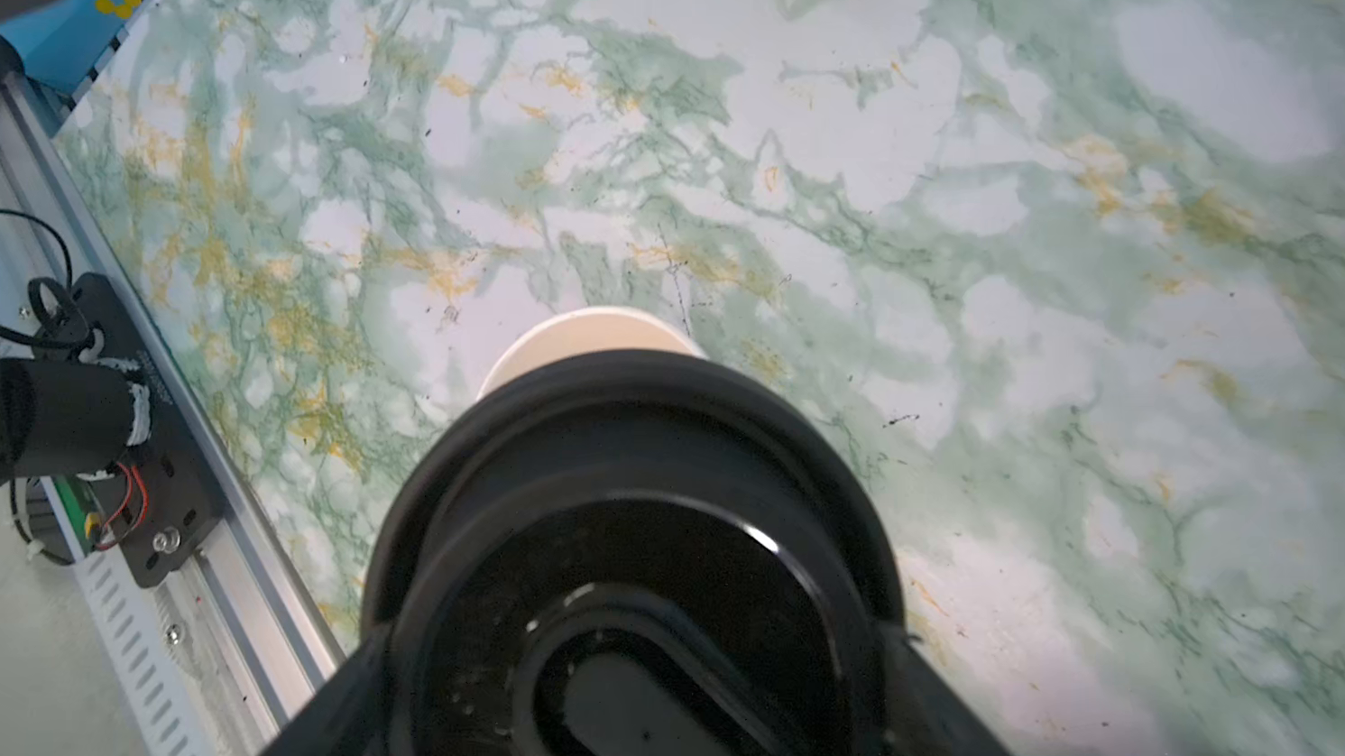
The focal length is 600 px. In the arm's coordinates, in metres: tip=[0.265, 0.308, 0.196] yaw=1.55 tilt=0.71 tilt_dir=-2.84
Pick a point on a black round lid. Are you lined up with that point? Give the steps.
Black round lid: pixel (638, 564)
Going straight down, the gripper lands at: (613, 660)
Error right in the image ≈ 0.008 m
Error up in the image ≈ 0.016 m
Image right, in the arm's axes = (cos(yaw), sin(yaw)) = (cos(1.55), sin(1.55)) = (0.021, 1.000)
Image up, in the arm's axes = (-sin(yaw), cos(yaw)) = (-1.000, 0.021)
Move = error right * image right + error up * image up = 0.008 * (0.021, 1.000) + 0.016 * (-1.000, 0.021) = (-0.016, 0.008) m
New position = tip + move = (0.265, 0.308) + (-0.016, 0.008) = (0.249, 0.316) m
Length of the move = sqrt((-0.016)^2 + 0.008^2) = 0.018 m
Lined up (within 0.02 m)? 0.018 < 0.02, so yes
